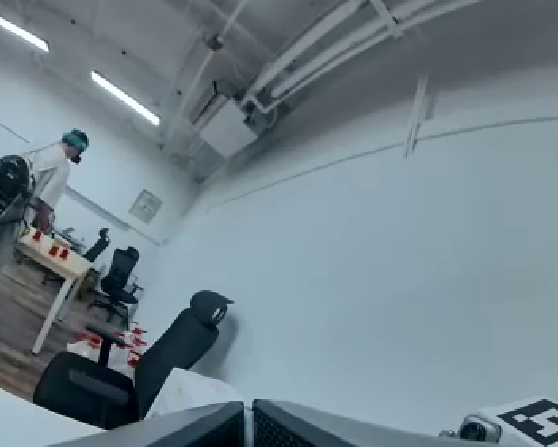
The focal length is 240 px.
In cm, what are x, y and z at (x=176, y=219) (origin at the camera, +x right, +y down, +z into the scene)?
(-215.3, -14.2, 488.2)

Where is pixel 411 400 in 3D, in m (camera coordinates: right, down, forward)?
(0.347, 0.413, 0.462)

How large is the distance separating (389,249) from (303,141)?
5.225 feet

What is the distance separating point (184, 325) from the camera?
45.59 inches

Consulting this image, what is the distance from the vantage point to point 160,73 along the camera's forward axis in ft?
10.930

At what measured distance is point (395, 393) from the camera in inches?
19.61

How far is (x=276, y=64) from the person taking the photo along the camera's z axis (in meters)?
1.814

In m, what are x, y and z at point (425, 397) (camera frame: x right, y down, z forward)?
(0.374, 0.393, 0.447)

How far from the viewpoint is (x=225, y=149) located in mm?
3309

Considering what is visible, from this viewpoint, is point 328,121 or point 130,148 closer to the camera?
point 328,121

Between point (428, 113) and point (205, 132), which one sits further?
point (205, 132)

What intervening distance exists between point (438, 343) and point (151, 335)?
7.931ft

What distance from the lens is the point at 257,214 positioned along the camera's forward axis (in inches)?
75.76

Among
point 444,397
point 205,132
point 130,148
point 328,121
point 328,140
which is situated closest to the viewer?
point 444,397

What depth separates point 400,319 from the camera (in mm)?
642

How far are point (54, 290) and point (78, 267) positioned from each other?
71.69 inches

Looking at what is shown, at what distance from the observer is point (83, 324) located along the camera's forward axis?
223.6 cm

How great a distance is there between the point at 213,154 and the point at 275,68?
2743 millimetres

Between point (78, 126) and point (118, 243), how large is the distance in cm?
253.2

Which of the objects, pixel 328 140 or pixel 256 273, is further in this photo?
pixel 328 140

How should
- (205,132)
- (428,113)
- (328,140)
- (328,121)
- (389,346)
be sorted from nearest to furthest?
(389,346)
(428,113)
(328,140)
(328,121)
(205,132)

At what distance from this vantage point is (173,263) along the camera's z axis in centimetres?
305.3

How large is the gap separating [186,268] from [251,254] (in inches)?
49.50
